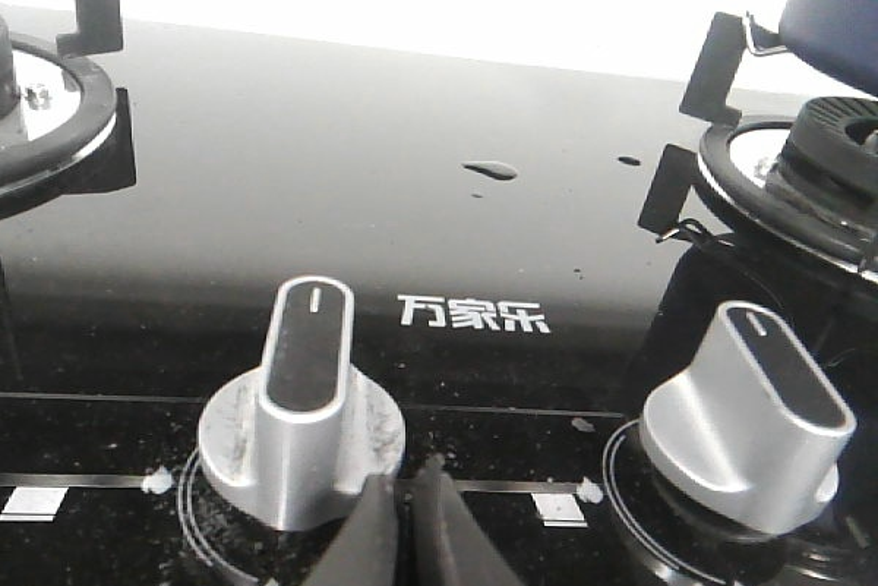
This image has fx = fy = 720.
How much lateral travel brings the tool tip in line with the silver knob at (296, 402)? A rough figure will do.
2 centimeters left

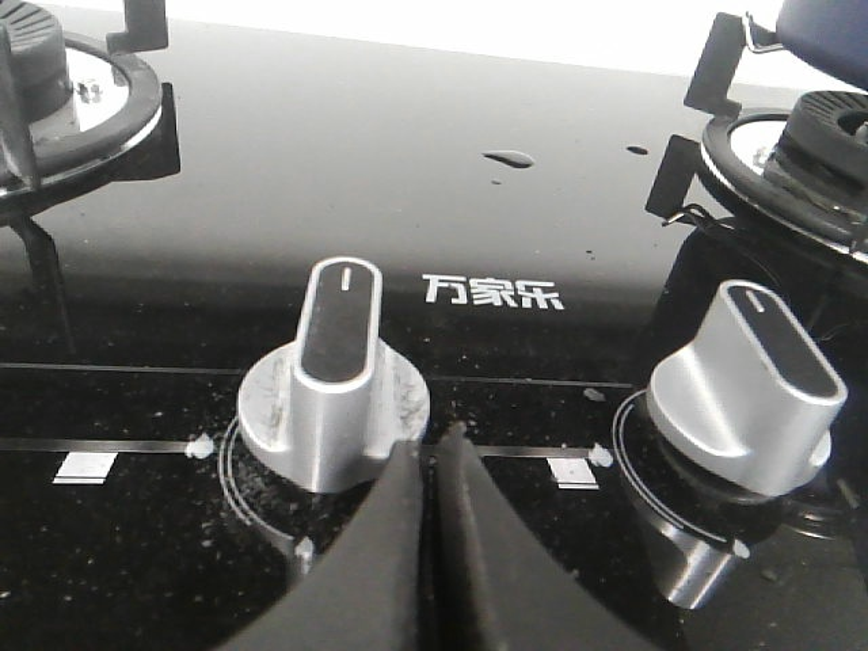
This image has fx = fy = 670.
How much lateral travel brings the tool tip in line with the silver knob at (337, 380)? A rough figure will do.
2 centimeters left

